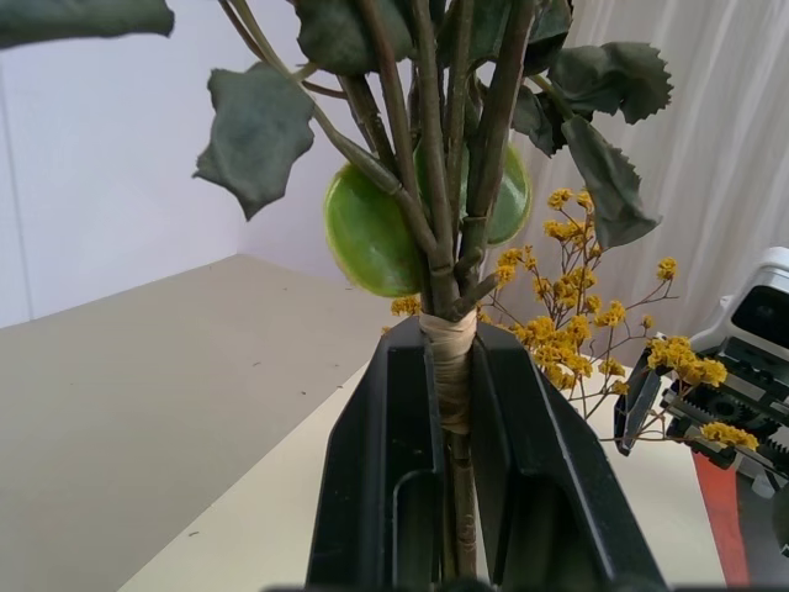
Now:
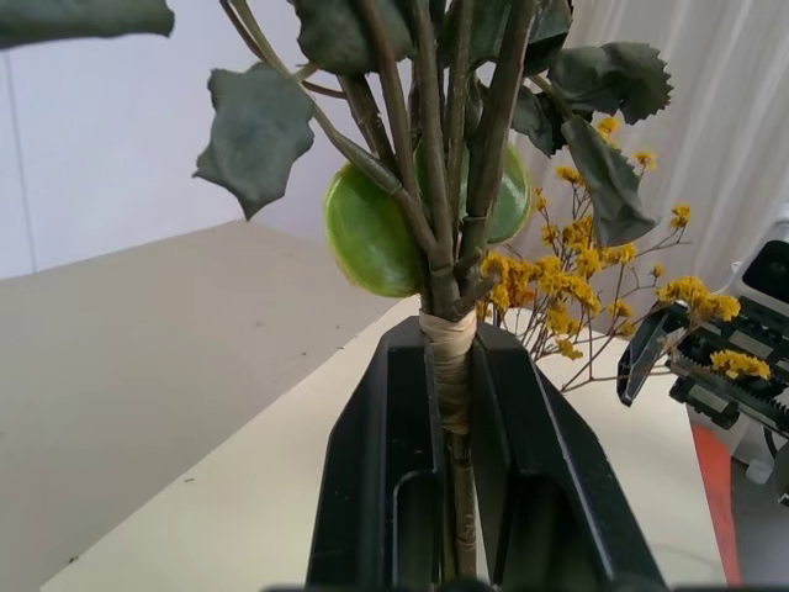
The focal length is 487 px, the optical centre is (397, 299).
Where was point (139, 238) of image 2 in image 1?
[137, 279]
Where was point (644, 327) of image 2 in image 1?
[637, 371]
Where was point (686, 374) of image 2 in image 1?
[681, 414]
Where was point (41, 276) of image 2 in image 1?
[39, 323]
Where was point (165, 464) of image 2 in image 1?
[168, 516]
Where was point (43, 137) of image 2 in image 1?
[41, 187]
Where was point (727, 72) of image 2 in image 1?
[709, 93]
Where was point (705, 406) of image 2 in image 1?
[703, 446]
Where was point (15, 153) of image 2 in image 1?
[13, 204]
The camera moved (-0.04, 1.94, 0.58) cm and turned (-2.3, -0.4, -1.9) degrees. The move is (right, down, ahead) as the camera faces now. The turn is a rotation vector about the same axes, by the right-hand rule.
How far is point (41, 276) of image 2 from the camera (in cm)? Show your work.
In image 1: (39, 323)
Lens distortion: too large to triangulate
Depth ~ 59.7 cm
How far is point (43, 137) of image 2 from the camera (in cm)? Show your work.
In image 1: (41, 187)
Lens distortion: too large to triangulate
Depth ~ 54.2 cm
